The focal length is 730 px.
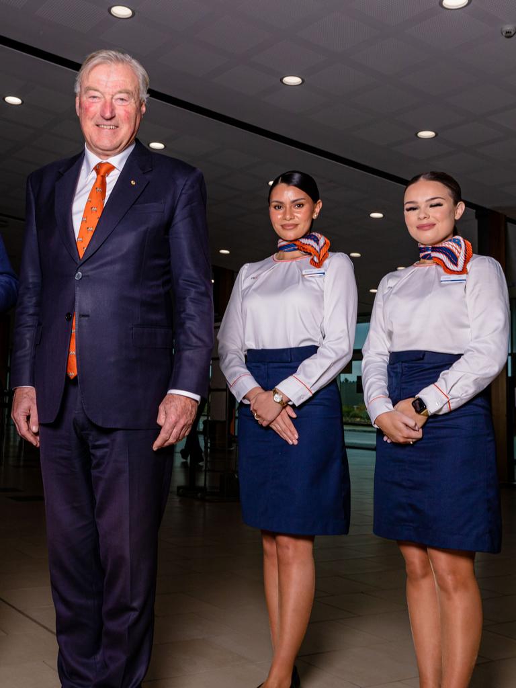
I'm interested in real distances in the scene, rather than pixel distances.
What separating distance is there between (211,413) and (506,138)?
3.98m

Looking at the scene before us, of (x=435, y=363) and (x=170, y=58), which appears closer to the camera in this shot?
(x=435, y=363)

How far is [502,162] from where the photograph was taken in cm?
766

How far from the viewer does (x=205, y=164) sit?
8.15 meters

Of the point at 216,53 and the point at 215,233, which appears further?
the point at 215,233

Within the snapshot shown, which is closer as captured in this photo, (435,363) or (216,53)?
(435,363)

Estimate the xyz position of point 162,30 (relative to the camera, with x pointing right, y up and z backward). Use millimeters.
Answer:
(-680, 2225, -5148)

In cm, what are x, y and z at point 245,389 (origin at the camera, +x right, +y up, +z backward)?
(-4, -15, -232)

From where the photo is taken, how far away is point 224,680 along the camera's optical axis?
7.89ft

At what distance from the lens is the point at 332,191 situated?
349 inches

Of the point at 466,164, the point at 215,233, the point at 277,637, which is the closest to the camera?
the point at 277,637

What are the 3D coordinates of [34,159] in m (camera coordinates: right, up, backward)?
(-2.51, 2.08, -8.16)

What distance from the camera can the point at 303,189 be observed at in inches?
94.6

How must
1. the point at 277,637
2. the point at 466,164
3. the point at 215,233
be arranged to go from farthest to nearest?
the point at 215,233, the point at 466,164, the point at 277,637

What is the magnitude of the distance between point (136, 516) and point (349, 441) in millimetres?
17717

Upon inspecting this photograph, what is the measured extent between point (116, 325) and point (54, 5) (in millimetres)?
3919

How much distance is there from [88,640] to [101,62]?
1.48 m

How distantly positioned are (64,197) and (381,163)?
21.2 ft

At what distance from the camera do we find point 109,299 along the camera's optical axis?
179cm

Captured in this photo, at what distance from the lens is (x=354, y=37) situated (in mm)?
5148

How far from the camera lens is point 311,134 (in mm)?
7129

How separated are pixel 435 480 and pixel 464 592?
12.3 inches

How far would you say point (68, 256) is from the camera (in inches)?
72.2
